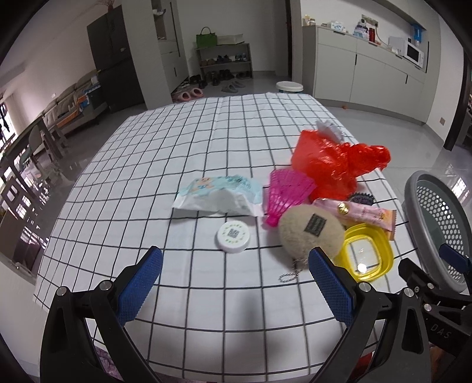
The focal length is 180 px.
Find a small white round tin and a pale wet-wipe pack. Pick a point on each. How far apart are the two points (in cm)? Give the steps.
Small white round tin: pixel (232, 237), depth ≈ 20.2 cm
Pale wet-wipe pack: pixel (219, 196), depth ≈ 21.3 cm
Offset in the image plane ≈ 4.9 cm
Depth offset = 21.3 - 20.2 = 1.1 cm
Total distance = √(offset in the image plane² + depth offset²) = √(4.9² + 1.1²) = 5.0 cm
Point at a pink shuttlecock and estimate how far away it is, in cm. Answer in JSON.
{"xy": [286, 194], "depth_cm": 21.1}
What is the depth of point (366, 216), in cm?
18.1
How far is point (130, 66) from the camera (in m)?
1.719
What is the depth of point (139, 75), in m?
1.466
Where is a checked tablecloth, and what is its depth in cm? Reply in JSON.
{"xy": [182, 153], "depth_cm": 33.7}
